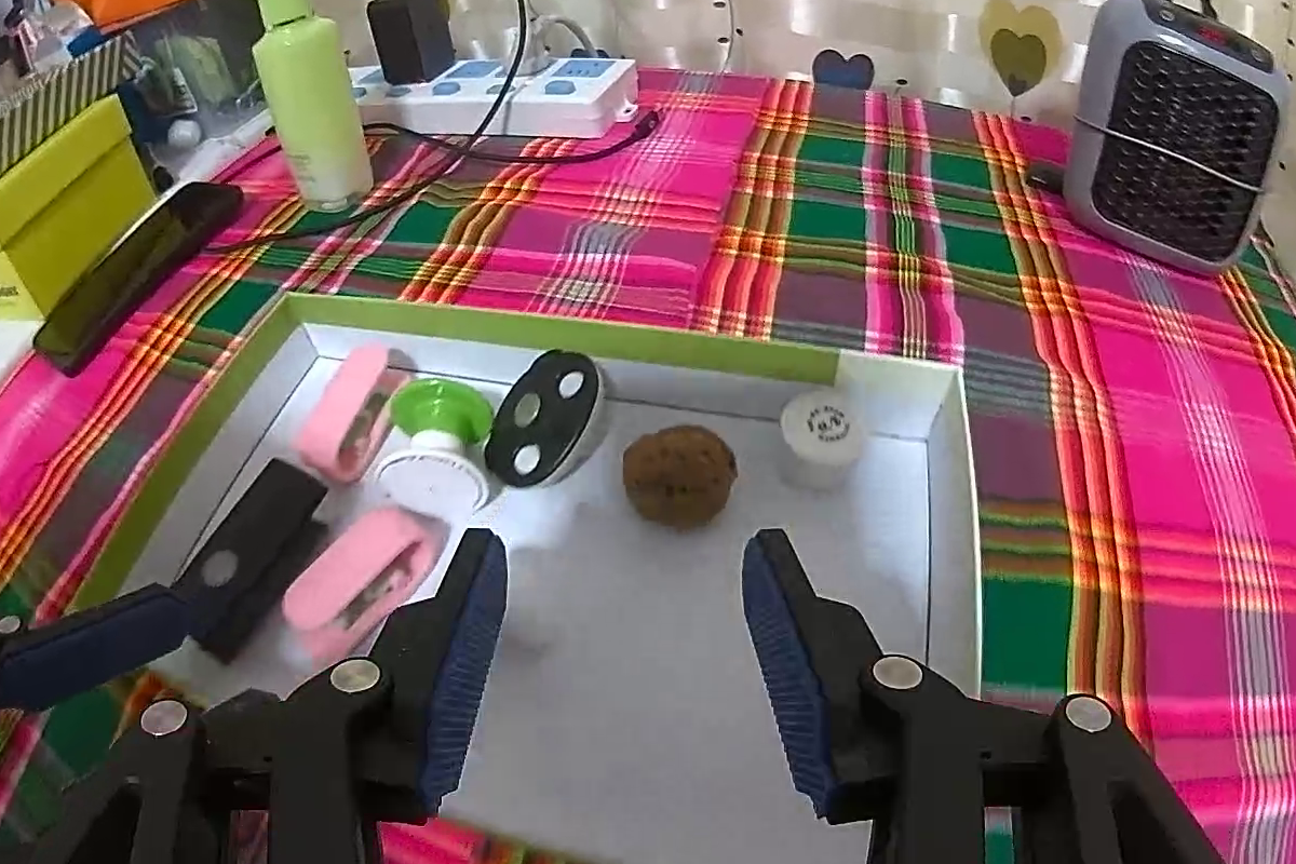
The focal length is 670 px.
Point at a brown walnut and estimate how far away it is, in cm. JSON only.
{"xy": [680, 474], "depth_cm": 17.6}
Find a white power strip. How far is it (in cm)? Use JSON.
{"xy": [516, 94], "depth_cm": 37.5}
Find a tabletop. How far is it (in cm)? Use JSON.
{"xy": [1164, 413], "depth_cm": 19.8}
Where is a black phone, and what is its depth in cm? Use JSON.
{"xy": [138, 272], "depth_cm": 31.1}
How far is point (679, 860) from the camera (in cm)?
12.7
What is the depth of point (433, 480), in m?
0.183
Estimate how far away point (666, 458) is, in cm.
17.8
